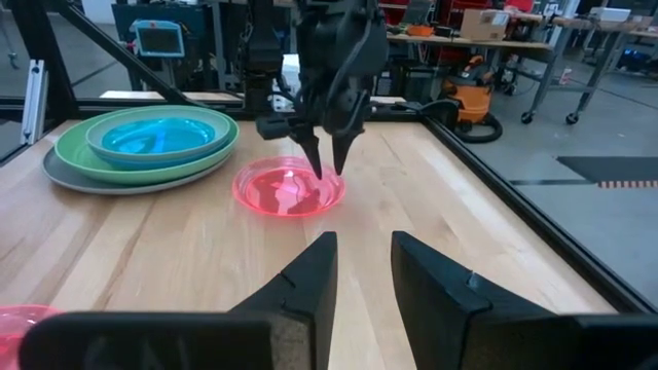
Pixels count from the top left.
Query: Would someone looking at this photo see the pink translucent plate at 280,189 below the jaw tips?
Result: No.
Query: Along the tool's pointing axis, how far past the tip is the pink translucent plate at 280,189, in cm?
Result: Around 34.8 centimetres.
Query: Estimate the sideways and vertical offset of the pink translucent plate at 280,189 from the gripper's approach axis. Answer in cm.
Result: Left by 8.2 centimetres and down by 11.3 centimetres.
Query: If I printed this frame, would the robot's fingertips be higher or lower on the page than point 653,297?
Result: Higher.
